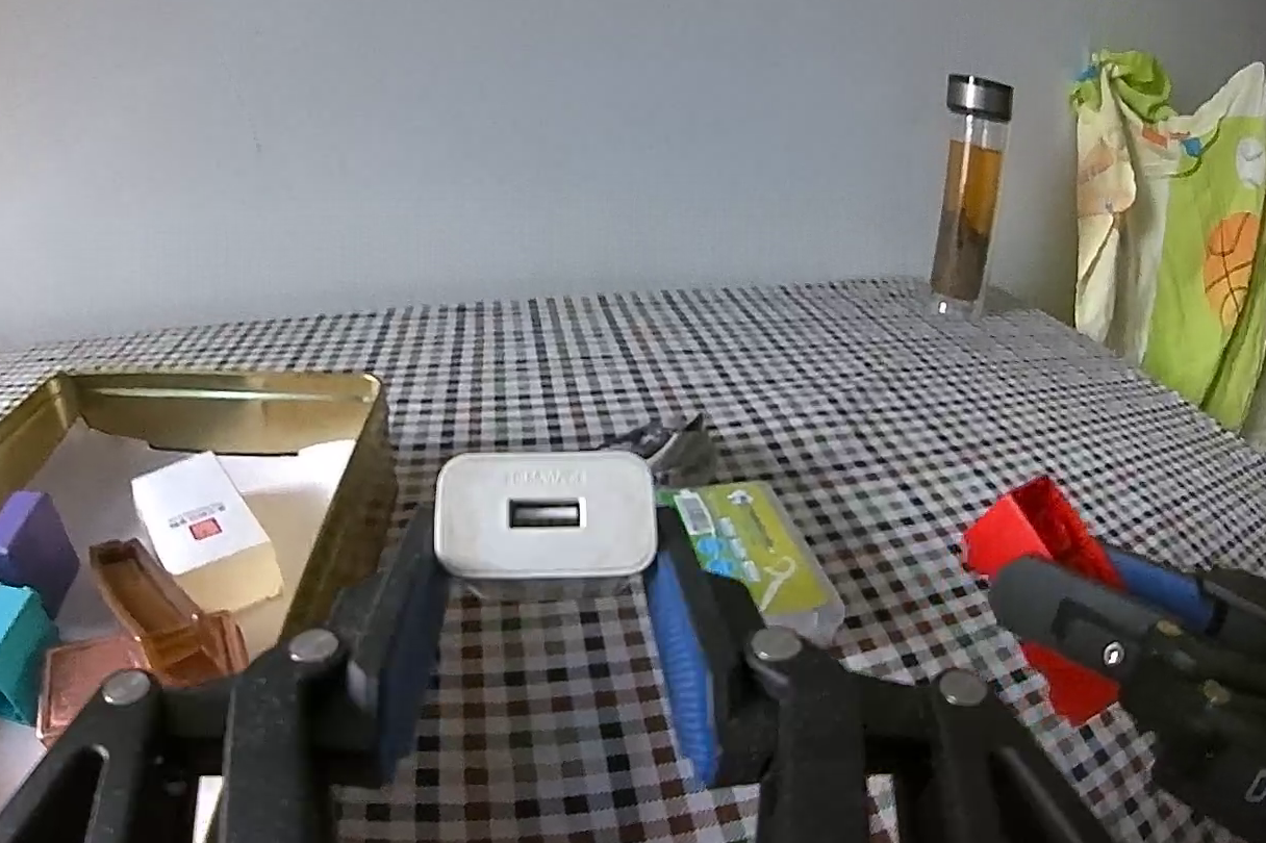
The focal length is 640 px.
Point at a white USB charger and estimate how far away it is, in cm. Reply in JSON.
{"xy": [546, 514], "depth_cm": 10.7}
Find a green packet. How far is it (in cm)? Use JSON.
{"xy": [757, 559], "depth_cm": 19.9}
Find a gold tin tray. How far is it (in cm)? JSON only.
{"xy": [356, 476], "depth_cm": 21.4}
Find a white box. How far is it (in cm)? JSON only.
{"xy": [202, 522], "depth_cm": 20.1}
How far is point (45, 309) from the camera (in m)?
0.450
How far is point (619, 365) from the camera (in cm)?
39.9
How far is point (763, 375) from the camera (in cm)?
38.4
